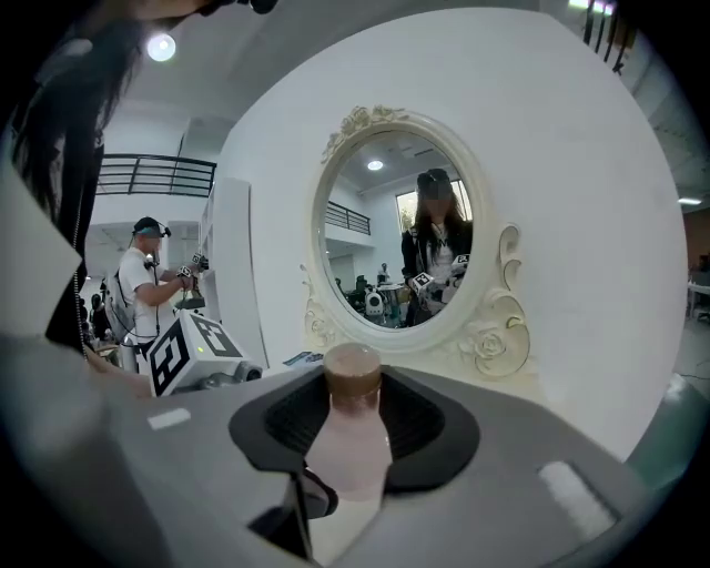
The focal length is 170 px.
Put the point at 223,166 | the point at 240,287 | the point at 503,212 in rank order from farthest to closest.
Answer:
the point at 223,166 → the point at 240,287 → the point at 503,212

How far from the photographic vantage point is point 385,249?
45.8 centimetres

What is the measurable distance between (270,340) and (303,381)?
1077 millimetres

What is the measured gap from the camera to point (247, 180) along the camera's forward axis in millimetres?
1061

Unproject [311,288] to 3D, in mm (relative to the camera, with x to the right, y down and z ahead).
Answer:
(-153, 21, 569)

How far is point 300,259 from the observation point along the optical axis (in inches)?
25.14

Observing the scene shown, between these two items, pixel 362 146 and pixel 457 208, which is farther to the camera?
pixel 362 146

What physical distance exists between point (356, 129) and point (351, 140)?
0.122 ft

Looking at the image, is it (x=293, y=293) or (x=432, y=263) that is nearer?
(x=432, y=263)

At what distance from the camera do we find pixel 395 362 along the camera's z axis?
0.407 m

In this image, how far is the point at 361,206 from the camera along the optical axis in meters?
0.482

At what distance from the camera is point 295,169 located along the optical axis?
0.624m

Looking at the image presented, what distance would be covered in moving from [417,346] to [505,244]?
28.0 cm

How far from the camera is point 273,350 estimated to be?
0.965 meters

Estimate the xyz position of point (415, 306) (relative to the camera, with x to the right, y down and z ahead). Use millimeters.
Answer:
(156, 62, 419)

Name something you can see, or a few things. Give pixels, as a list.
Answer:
- bottle (352, 438)

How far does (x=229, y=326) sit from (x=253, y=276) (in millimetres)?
363

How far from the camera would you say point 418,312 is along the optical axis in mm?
414
